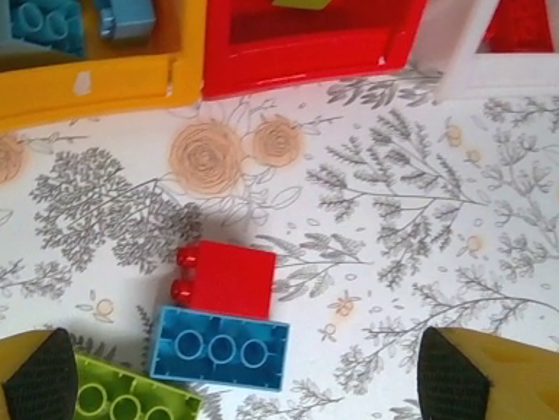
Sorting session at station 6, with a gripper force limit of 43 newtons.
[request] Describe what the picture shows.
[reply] Red, blue and green toy bricks lie on a plant-patterned white surface in front of yellow, red and white bins, with gripper fingers at the lower corners.
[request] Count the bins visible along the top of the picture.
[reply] Three bins
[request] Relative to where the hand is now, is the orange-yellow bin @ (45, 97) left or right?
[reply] left
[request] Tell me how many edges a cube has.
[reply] Twelve edges
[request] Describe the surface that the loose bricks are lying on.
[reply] White surface with a botanical print
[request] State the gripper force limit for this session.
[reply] The gripper force limit is 43 newtons.
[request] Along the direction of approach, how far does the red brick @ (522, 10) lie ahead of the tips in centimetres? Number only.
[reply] 29.3
